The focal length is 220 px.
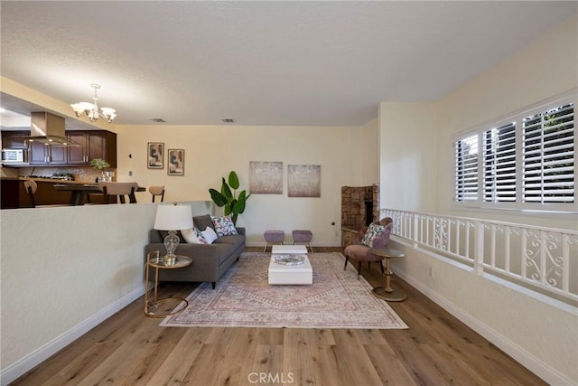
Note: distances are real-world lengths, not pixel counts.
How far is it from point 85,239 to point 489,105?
16.4 ft

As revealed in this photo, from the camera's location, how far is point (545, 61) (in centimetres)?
231

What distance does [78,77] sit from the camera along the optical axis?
121 inches

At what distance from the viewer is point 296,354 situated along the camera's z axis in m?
1.72

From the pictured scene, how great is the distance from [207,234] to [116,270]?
1.24 meters

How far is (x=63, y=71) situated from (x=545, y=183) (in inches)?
238

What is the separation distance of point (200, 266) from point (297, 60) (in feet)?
9.27

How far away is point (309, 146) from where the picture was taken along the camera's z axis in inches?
211

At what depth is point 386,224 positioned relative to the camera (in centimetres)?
342

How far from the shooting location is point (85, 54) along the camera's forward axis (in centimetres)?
257

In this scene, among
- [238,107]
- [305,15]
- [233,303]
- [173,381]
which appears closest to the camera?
[173,381]

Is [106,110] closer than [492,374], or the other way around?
[492,374]

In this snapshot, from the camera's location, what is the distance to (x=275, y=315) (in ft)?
7.47

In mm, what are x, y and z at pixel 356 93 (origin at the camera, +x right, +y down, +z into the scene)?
(1101, -1625, 3553)

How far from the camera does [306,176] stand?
5.36 m

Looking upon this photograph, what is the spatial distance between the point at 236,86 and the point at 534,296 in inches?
156

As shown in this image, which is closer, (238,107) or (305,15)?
(305,15)

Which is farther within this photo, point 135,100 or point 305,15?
point 135,100

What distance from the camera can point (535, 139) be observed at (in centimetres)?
245

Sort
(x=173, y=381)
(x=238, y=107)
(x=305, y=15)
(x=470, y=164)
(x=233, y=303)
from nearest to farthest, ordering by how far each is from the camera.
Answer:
(x=173, y=381) < (x=305, y=15) < (x=233, y=303) < (x=470, y=164) < (x=238, y=107)

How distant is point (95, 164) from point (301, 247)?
4.97 metres

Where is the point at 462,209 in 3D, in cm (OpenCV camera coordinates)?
(276, 26, 345)

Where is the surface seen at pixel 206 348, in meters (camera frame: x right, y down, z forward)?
(-0.68, 1.28, 1.79)
